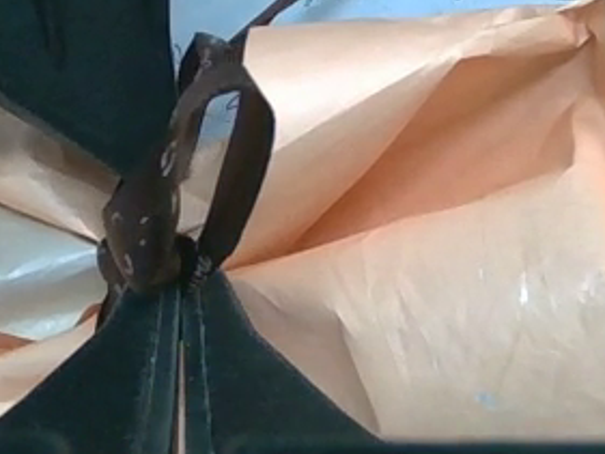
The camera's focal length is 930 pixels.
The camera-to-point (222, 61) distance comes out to 16.1cm.
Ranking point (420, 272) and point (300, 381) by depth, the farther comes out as point (420, 272).
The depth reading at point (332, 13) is 23.0cm.
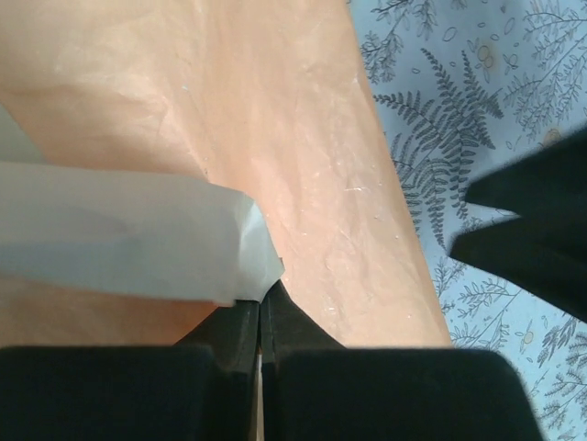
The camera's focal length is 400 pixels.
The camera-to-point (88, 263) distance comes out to 12.9cm.
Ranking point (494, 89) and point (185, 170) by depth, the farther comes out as point (494, 89).
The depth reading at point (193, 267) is 13.2cm.
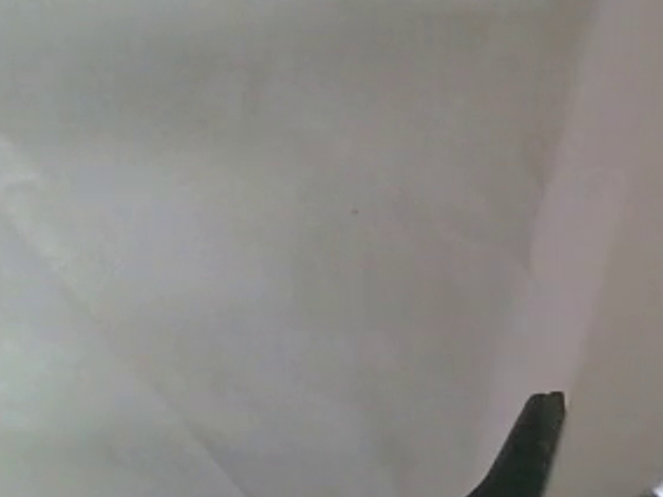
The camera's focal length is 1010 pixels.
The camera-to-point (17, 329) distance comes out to 21.5cm.
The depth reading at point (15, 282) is 21.3cm.
